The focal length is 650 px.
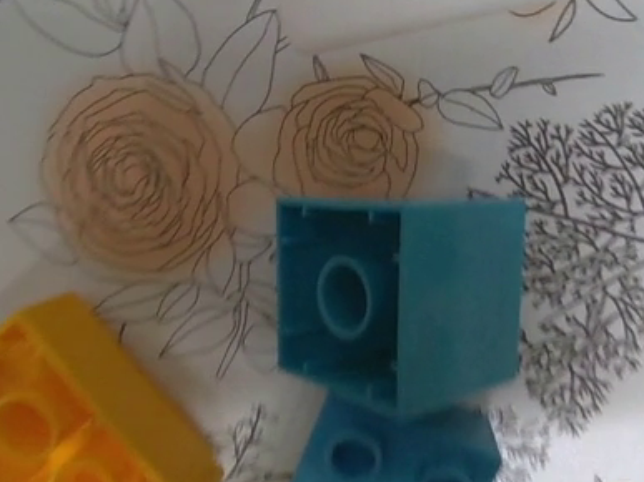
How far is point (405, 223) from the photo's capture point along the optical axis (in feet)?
0.298

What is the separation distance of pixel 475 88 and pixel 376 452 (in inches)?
2.59

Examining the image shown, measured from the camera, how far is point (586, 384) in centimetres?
12.1

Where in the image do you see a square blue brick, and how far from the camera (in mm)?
[400,303], 92 mm

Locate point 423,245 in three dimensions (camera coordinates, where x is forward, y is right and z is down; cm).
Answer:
(9.3, 1.4, 0.1)

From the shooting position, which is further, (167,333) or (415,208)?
(167,333)

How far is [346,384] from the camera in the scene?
103 millimetres

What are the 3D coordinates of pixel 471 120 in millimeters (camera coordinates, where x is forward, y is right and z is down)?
(118, 27, -22)

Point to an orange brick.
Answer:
(65,424)

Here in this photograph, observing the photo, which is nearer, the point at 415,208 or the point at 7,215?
the point at 415,208

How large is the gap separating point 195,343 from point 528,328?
65mm

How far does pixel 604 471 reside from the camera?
0.399ft

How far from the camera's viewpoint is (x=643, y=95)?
0.375 ft

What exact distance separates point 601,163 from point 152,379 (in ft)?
0.314

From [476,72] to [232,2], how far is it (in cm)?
4.6

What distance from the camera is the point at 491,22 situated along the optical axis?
0.381ft

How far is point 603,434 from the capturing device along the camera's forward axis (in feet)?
0.397

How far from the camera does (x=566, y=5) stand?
0.114 meters
